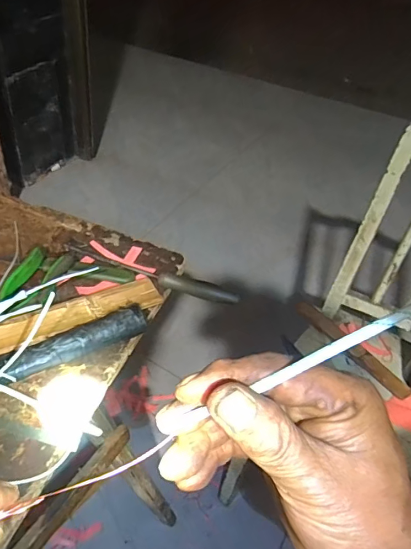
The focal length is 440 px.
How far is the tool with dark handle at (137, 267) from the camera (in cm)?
58.3
